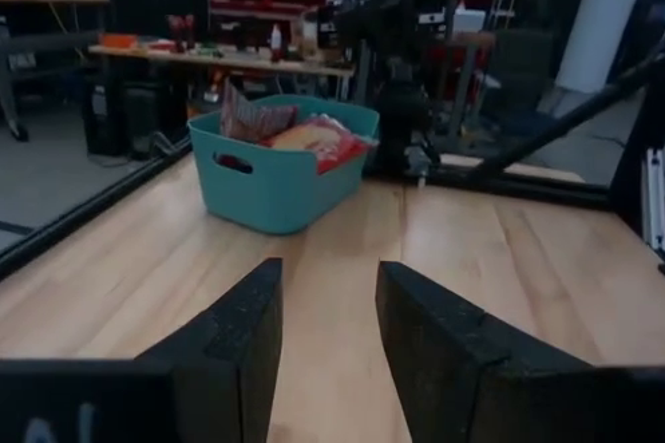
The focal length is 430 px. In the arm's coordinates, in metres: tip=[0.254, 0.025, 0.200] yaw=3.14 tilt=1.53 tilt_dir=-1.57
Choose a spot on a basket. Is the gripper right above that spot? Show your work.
Basket: at (272, 197)
Where the gripper would land: below the picture
Gap right in the picture ~ -0.031 m
Gap up in the picture ~ 0.383 m
Picture right, in the arm's axes = (cos(yaw), sin(yaw)) = (cos(3.14), sin(3.14)) = (-1.000, 0.002)
Picture up, in the arm's axes = (-sin(yaw), cos(yaw)) = (-0.002, -1.000)
Move = gap right * picture right + gap up * picture up = -0.031 * (-1.000, 0.002) + 0.383 * (-0.002, -1.000) = (0.030, -0.383) m
New position = tip + move = (0.254, 0.025) + (0.030, -0.383) = (0.284, -0.358) m
Distance to move = sqrt(0.030**2 + (-0.383)**2) = 0.384 m
Lined up (within 0.02 m)? 0.384 >= 0.02, so no
